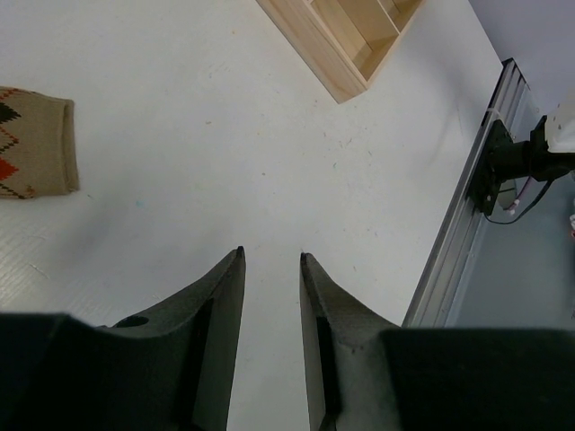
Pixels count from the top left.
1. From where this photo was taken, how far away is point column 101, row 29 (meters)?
Estimated at 0.290 m.
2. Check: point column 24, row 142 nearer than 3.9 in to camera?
No.
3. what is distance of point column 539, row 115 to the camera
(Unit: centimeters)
It's roughly 82.1 cm from the lens.
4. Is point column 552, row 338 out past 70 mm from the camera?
No.
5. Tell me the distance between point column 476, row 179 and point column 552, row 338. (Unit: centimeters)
About 64.7 cm.
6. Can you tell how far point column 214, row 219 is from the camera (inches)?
Around 13.1 in.
